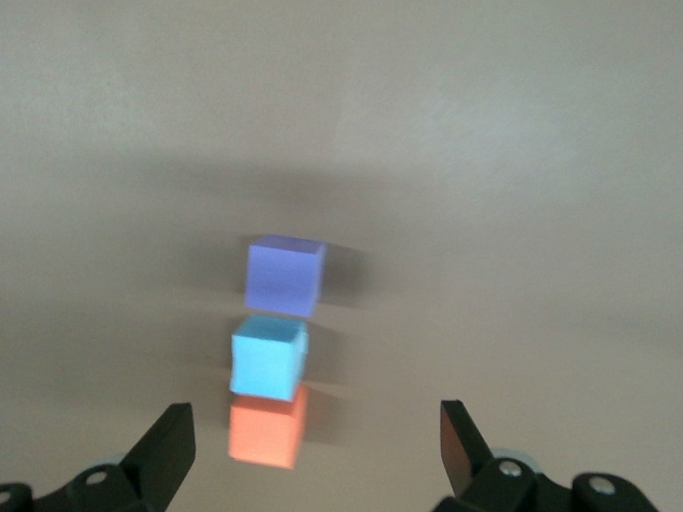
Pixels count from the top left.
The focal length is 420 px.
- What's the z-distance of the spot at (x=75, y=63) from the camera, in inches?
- about 16.0 in
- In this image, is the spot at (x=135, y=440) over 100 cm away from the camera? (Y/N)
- N
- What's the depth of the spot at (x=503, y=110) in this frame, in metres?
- about 0.371 m
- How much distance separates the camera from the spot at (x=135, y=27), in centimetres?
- about 39.3 cm
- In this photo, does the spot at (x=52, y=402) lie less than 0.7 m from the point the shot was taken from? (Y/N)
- Y
